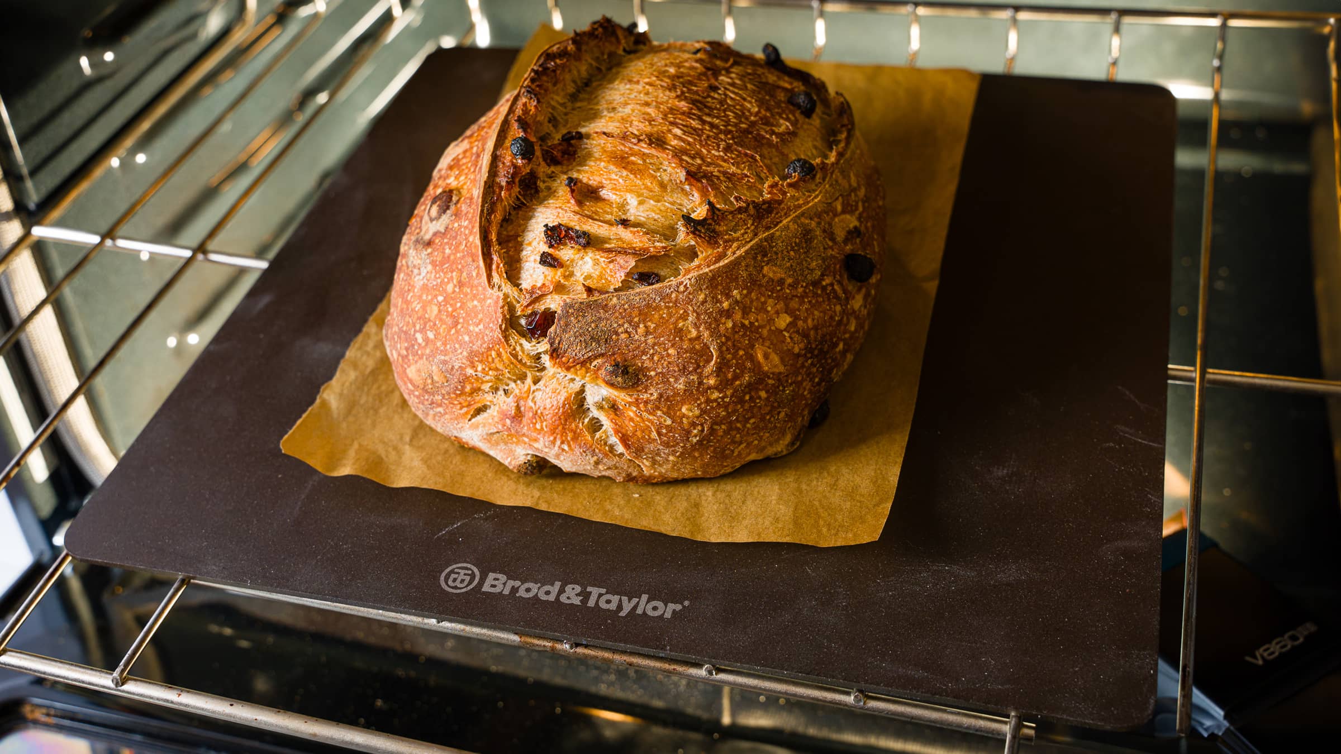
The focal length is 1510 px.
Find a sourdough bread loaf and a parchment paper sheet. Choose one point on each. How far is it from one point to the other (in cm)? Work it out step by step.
Sourdough bread loaf: pixel (641, 261), depth: about 54.0 cm
Parchment paper sheet: pixel (759, 488), depth: about 56.1 cm
Gap across the image: about 9.4 cm
Depth gap = 56.1 - 54.0 = 2.1 cm
Distance = sqrt(gap across the image^2 + depth gap^2) = sqrt(9.4^2 + 2.1^2) = 9.6 cm
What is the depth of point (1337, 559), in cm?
60.1
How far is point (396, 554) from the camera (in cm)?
55.6
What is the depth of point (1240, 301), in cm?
68.1
